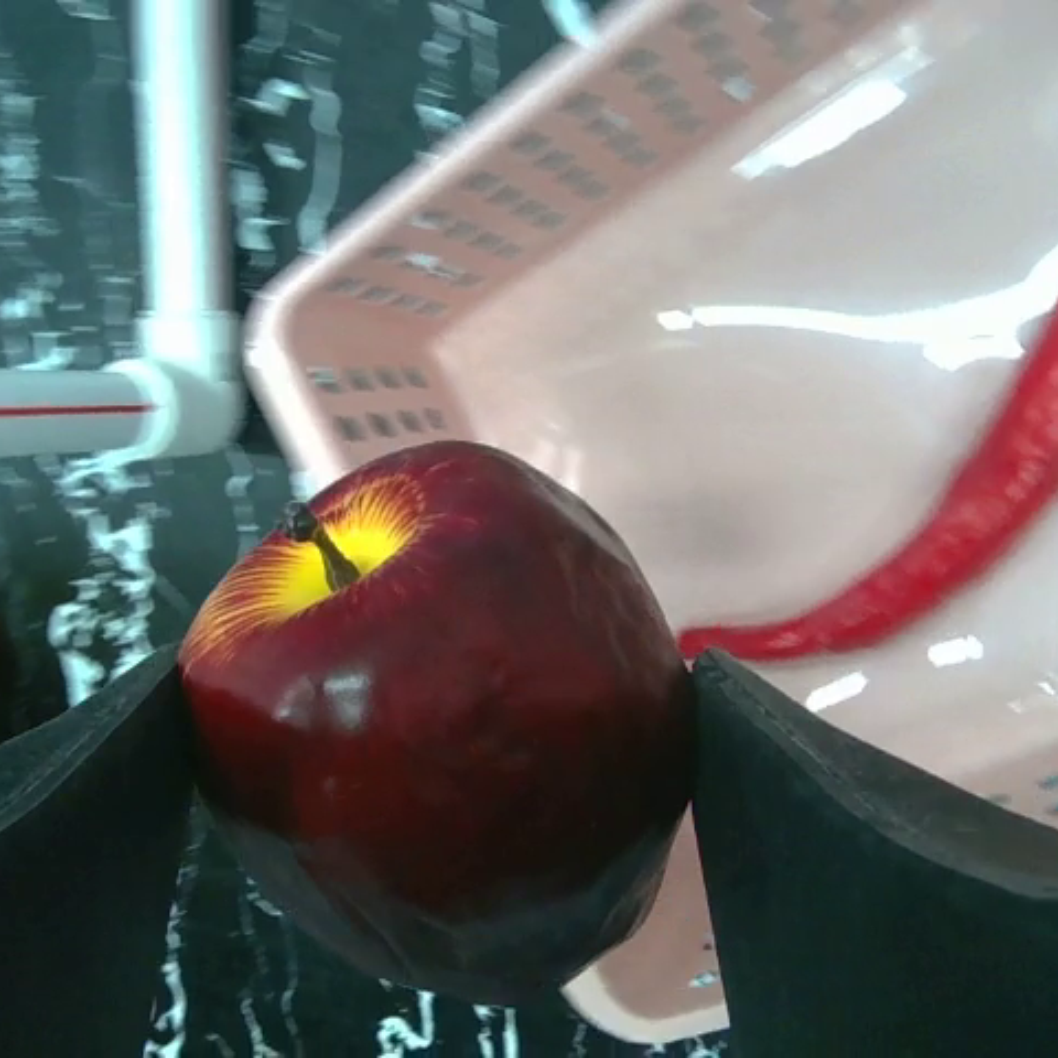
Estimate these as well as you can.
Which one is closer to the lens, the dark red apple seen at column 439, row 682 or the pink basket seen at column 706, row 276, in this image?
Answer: The dark red apple, it seems.
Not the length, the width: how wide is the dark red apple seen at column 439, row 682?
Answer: Roughly 0.065 m.
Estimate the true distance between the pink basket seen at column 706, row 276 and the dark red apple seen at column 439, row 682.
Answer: Looks like 0.203 m.
